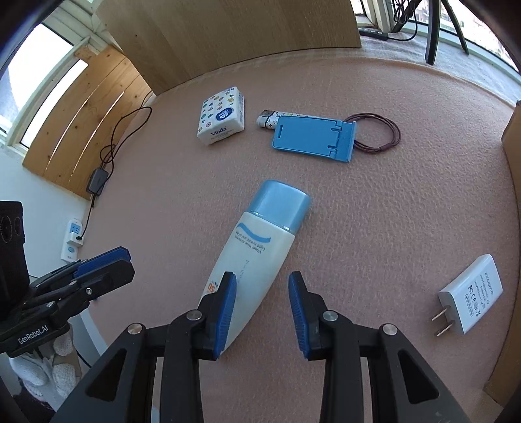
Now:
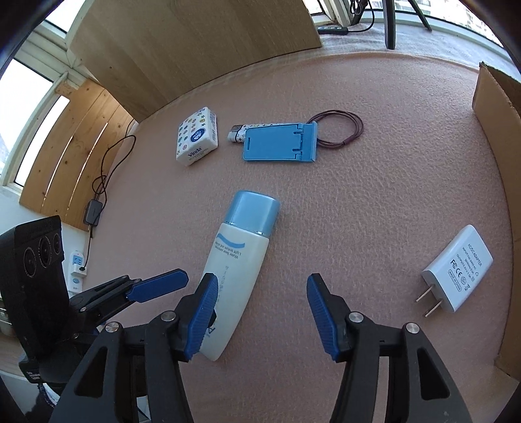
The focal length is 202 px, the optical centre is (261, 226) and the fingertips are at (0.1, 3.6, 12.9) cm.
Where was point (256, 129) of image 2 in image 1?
[291, 118]
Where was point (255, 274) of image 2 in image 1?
[275, 271]
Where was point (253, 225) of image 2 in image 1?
[280, 220]
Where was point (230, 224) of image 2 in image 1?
[255, 214]
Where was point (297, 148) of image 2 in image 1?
[333, 145]
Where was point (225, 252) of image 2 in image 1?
[246, 244]
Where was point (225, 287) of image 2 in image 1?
[242, 282]
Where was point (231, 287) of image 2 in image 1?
[248, 283]
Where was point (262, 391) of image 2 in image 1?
[262, 393]
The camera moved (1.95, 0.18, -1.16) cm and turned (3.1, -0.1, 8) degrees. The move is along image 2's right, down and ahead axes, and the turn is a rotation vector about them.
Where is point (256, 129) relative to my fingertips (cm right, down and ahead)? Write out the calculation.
In image 1: (291, 118)
Lens distortion: too large to triangulate
Depth by eye ≈ 18.6 cm
Right of the camera ≈ -0.4 cm
Down from the camera ≈ -9.7 cm
From the fingertips = (right, down, depth) - fingertips = (-0.4, -9.7, 18.6) - (0.1, 3.6, 12.9) = (-0.5, -13.3, 5.7) cm
Between the fingers? no
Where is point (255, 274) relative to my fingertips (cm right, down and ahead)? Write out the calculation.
In image 1: (275, 271)
Lens distortion: small
Corrected for the turn = (275, 271) rotated by (-3.1, 0.1, -8) degrees = (283, 280)
Disparity in x = 283 - 255 = 28 px
Pixels from centre = 283 - 261 = 22 px
Depth = (focal length · move right - pixels from centre · move ahead) / disparity = (202 · 1.95 - 22 · (-1.16)) / 28 = (393.9 - (-25.52)) / 28 = 419.42 / 28 = 15.0 cm
Right of the camera = (x - centre x) · depth / focal length = (255 - 261) · 15.0 / 202 = -0.4 cm
Down from the camera = (y - centre y) · depth / focal length = (274 - 226) · 15.0 / 202 = 3.6 cm
From the fingertips = (right, down, depth) - fingertips = (-0.4, 3.6, 15.0) - (0.1, 3.6, 12.9) = (-0.5, 0.0, 2.1) cm
Between the fingers? no
